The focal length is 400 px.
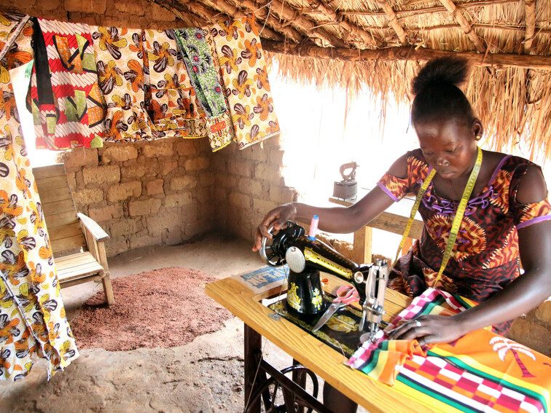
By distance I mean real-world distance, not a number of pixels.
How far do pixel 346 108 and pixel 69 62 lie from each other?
92.0 inches

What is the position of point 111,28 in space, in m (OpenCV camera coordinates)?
(-1.04, -1.12, 2.53)

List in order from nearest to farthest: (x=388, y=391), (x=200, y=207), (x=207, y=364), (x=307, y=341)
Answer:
(x=388, y=391)
(x=307, y=341)
(x=207, y=364)
(x=200, y=207)

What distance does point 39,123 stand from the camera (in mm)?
2421

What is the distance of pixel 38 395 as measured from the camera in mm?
2590

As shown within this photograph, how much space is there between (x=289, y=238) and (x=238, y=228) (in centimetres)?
374

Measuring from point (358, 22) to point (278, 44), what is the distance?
35.3 inches

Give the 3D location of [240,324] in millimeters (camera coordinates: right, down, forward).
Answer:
(-298, 995, 3378)

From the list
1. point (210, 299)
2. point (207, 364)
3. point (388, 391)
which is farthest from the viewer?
point (210, 299)

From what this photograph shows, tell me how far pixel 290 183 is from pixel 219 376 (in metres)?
2.29

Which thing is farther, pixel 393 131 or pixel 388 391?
pixel 393 131

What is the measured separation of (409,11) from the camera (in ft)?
8.19

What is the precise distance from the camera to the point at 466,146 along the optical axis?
5.21 ft

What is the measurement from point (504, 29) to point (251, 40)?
5.36 ft

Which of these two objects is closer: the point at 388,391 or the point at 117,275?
the point at 388,391

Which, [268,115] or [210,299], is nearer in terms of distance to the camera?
[268,115]

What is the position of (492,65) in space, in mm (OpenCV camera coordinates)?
(1353, -882, 2507)

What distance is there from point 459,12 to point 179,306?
3.09 meters

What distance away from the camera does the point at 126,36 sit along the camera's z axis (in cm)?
258

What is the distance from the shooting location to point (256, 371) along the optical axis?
74.6 inches

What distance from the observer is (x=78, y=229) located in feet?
11.6

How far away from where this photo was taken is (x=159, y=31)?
268cm

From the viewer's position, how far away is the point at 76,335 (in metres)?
3.18
